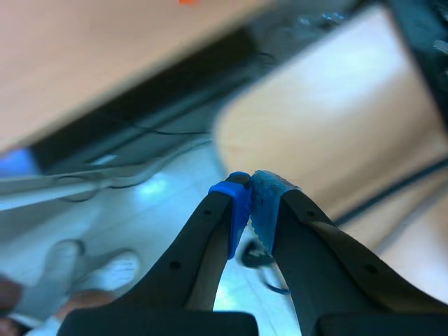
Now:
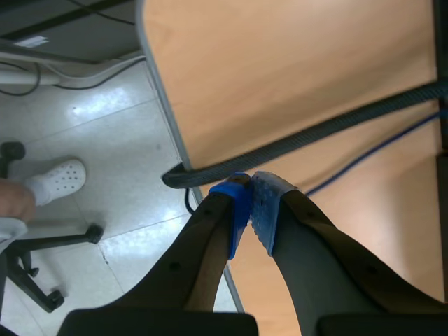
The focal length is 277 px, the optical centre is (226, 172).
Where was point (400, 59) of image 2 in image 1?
[418, 138]
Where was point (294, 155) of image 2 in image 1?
[349, 227]
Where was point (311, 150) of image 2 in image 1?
[363, 220]
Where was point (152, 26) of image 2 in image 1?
[223, 147]
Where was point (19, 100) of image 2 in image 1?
[81, 204]
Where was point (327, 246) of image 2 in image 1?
on the gripper
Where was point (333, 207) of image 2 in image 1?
[395, 267]
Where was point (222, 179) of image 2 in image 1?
hidden
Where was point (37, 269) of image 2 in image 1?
out of view
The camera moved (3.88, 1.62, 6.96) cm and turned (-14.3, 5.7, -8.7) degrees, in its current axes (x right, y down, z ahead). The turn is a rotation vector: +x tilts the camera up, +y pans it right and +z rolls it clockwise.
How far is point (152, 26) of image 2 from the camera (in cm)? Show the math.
Match in image 1: (223, 147)
Lens distortion: small
Corrected for the turn = (223, 147) rotated by (14.3, -5.7, 8.7) degrees = (204, 72)
Shift in x = 204 - 152 = 52 px
Pixels from centre = 204 - 226 = -22 px
Depth = (focal length × move right - pixels from centre × move ahead) / shift = (277 × 3.88 - (-22) × 6.96) / 52 = (1074.76 - (-153.12)) / 52 = 1227.88 / 52 = 23.6 cm
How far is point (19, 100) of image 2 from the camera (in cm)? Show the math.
Match in image 1: (81, 204)
Lens distortion: small
Corrected for the turn = (81, 204) rotated by (14.3, -5.7, 8.7) degrees = (44, 108)
Shift in x = 44 - 19 = 25 px
Pixels from centre = 44 - 226 = -182 px
Depth = (focal length × move right - pixels from centre × move ahead) / shift = (277 × 3.88 - (-182) × 6.96) / 25 = (1074.76 - (-1266.72)) / 25 = 2341.48 / 25 = 93.7 cm
